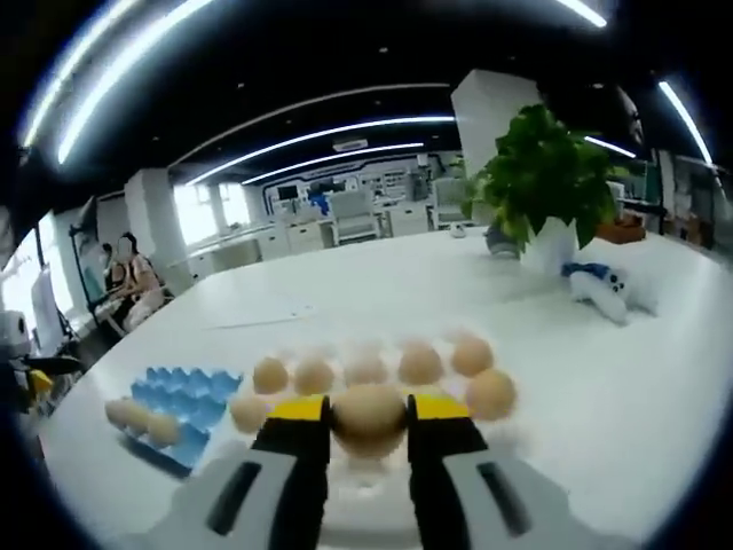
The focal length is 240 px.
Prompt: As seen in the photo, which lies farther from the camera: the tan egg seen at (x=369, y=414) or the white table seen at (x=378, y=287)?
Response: The more distant is the white table.

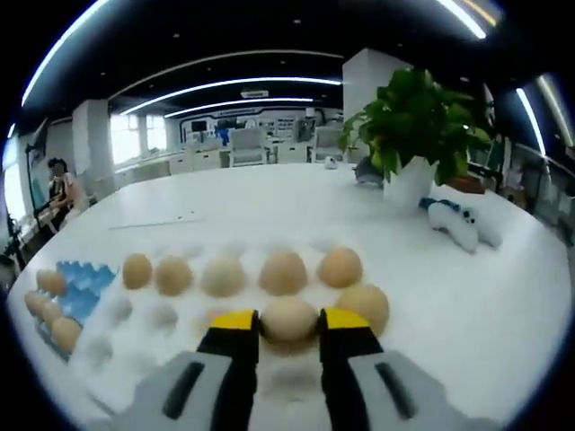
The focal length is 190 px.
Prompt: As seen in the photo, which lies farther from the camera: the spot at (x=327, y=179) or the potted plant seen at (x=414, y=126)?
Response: The more distant is the spot at (x=327, y=179).

